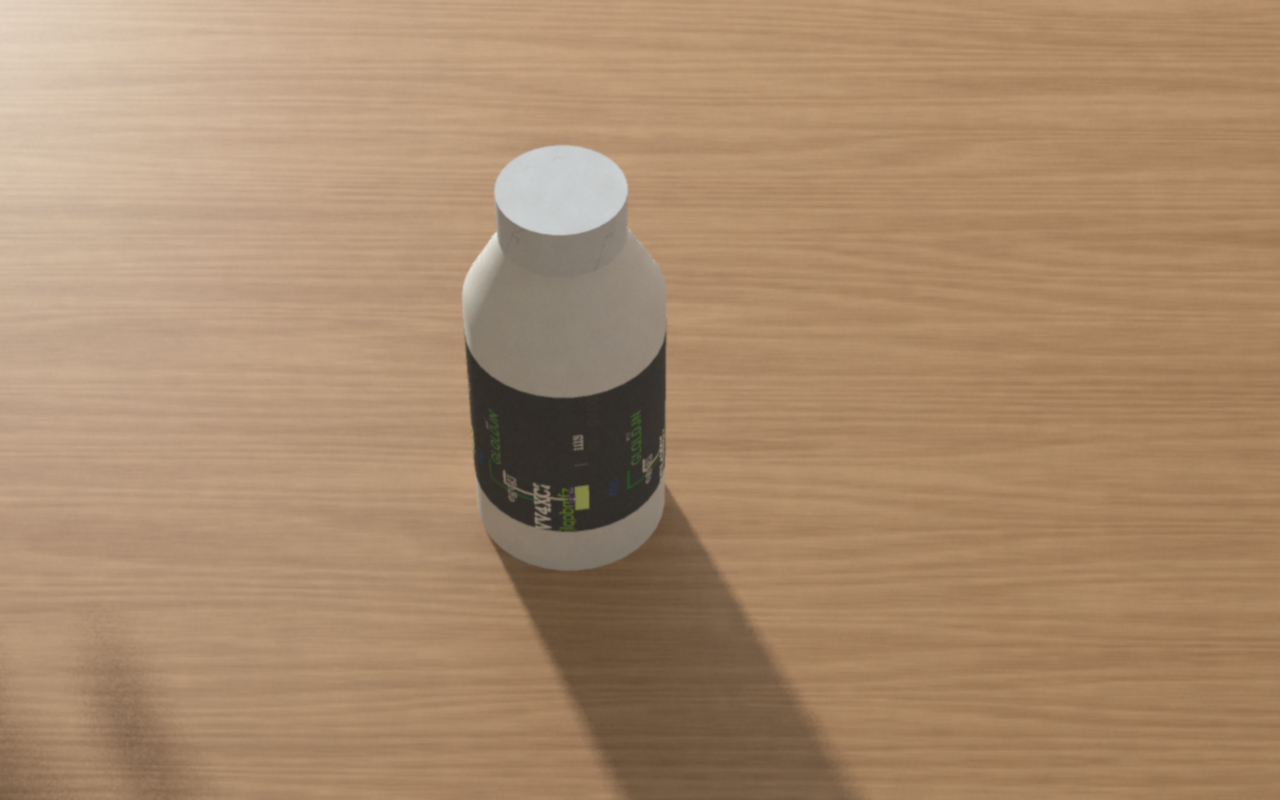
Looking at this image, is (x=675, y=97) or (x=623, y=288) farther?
(x=675, y=97)

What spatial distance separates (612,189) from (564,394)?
0.050 meters

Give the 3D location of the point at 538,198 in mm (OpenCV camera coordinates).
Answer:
(-23, -45, 565)

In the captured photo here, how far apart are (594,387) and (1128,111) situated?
243 mm

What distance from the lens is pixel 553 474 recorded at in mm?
601

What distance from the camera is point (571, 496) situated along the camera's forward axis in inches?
23.90

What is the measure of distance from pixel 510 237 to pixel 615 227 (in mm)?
24

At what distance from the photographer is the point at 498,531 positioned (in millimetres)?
629

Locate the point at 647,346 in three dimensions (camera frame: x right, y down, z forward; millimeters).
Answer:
(2, -12, 584)

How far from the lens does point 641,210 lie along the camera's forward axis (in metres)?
0.718

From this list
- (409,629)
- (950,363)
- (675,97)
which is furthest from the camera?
(675,97)

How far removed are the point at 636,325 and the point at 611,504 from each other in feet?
0.182

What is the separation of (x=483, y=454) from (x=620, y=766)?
0.084m

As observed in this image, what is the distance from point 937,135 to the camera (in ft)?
2.428

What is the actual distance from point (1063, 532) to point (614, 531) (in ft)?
0.375

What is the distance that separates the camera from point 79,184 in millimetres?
726

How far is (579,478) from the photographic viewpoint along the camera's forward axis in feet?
1.977

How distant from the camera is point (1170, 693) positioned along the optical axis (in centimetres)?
60.2

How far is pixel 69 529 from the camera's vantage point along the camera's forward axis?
637 mm

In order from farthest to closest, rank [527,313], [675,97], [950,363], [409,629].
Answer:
1. [675,97]
2. [950,363]
3. [409,629]
4. [527,313]

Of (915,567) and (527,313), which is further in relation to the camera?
(915,567)

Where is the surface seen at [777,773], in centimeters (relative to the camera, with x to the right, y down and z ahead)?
(3.2, 8.7, 58.6)

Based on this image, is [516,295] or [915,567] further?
[915,567]
